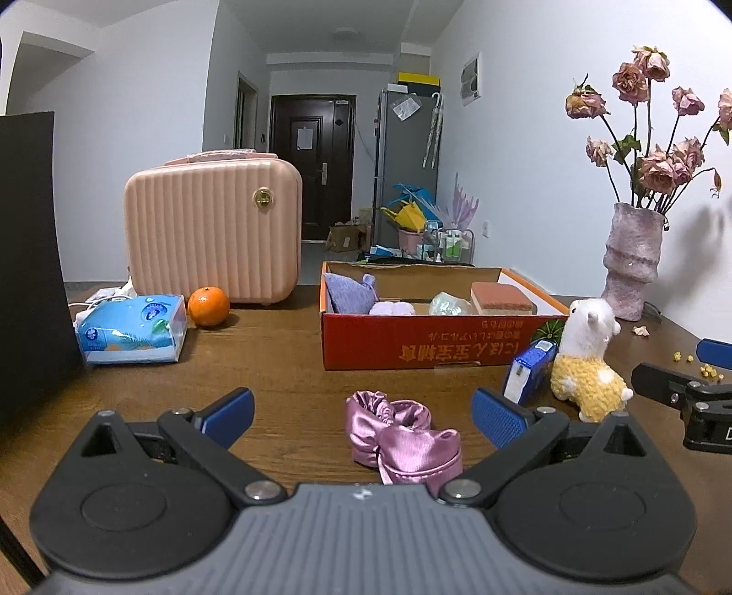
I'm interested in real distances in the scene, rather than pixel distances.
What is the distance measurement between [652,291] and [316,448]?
91.6 centimetres

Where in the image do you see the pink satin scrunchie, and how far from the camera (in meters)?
[402, 434], 0.219 meters

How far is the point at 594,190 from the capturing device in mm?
918

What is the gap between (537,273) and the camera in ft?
4.389

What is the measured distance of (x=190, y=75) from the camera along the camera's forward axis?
201.4 centimetres

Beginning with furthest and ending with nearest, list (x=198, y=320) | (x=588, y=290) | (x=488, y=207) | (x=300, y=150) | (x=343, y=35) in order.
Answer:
1. (x=300, y=150)
2. (x=343, y=35)
3. (x=488, y=207)
4. (x=588, y=290)
5. (x=198, y=320)

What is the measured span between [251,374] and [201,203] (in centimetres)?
27.9

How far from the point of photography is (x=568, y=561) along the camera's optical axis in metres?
0.034

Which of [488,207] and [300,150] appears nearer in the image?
[488,207]

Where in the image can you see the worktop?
(274, 365)

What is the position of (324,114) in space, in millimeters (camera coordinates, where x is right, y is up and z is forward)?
(-554, 2655, 4186)

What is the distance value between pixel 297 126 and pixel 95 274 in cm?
322.9

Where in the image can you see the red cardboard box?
[411,341]

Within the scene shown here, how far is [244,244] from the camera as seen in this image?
0.494m

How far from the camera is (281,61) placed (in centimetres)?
358.7

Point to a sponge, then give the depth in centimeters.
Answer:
(501, 298), 42.0 centimeters

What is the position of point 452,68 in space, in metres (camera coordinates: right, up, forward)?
(0.729, 1.966, 2.270)

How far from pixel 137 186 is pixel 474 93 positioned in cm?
218.1

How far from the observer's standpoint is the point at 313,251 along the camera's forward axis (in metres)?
4.251

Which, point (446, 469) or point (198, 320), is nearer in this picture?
point (446, 469)

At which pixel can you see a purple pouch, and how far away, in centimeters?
(350, 293), 46.5 centimeters

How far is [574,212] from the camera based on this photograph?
3.460ft
